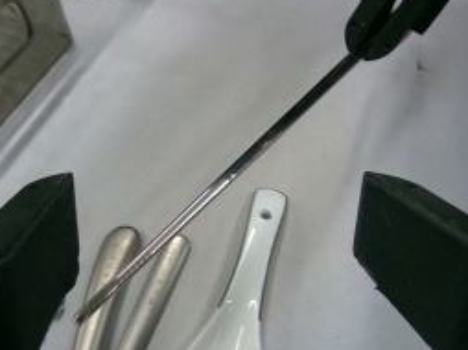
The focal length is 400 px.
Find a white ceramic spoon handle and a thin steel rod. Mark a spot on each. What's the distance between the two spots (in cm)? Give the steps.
White ceramic spoon handle: pixel (268, 207), depth ≈ 20.9 cm
Thin steel rod: pixel (118, 282), depth ≈ 19.5 cm
Difference across the image ≈ 8.3 cm
Depth difference = 20.9 - 19.5 = 1.4 cm
Distance = √(difference across the image² + depth difference²) = √(8.3² + 1.4²) = 8.4 cm
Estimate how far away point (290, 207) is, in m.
0.21
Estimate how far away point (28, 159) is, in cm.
23.6
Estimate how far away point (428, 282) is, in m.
0.08
